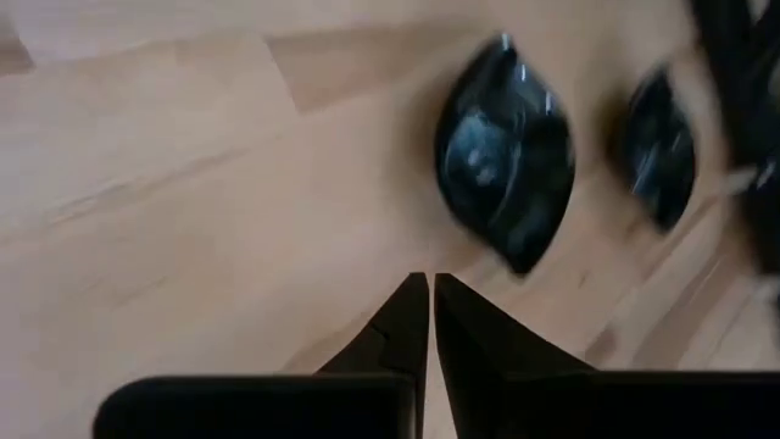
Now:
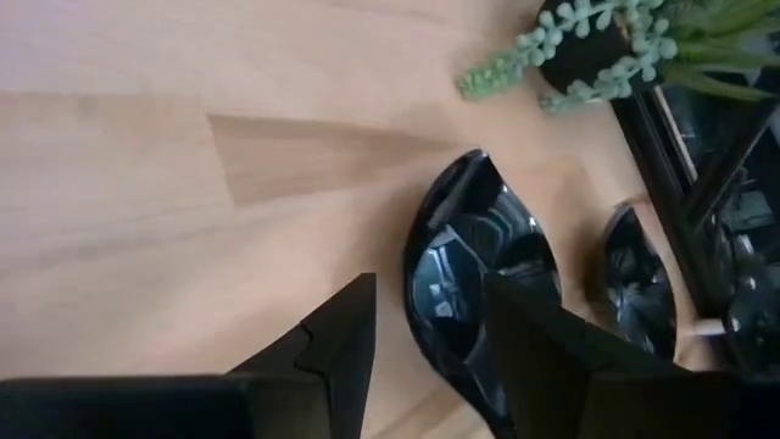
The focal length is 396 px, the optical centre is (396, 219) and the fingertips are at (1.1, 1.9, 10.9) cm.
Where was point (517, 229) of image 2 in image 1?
[530, 117]
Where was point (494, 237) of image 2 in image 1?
[511, 121]
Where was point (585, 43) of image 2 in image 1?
out of view
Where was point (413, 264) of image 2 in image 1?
[445, 143]
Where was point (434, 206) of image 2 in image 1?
[459, 97]
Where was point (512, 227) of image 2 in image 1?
[525, 115]
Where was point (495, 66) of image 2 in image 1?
out of view
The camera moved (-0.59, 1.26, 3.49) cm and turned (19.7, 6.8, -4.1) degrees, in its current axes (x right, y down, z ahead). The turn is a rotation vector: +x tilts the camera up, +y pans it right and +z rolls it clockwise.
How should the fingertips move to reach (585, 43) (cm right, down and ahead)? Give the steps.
Same point in image 1: out of view, so can't triangulate
Depth by eye ≈ 22.9 cm
Right of the camera ≈ 11.1 cm
Down from the camera ≈ -10.3 cm
From the fingertips = (right, down, depth) - fingertips = (11.1, -10.3, 22.9) - (1.1, 1.9, 10.9) = (10.0, -12.2, 12.0) cm
Between the fingers? no
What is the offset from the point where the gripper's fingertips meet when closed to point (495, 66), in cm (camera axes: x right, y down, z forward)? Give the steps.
Same point in image 1: out of view, so can't triangulate
Depth by eye ≈ 21.6 cm
Right of the camera = (x - centre x) · depth / focal length = (495 - 396) · 21.6 / 396 = 5.4 cm
Down from the camera = (y - centre y) · depth / focal length = (66 - 219) · 21.6 / 396 = -8.3 cm
From the fingertips = (right, down, depth) - fingertips = (5.4, -8.3, 21.6) - (1.1, 1.9, 10.9) = (4.3, -10.2, 10.7) cm
Between the fingers? no
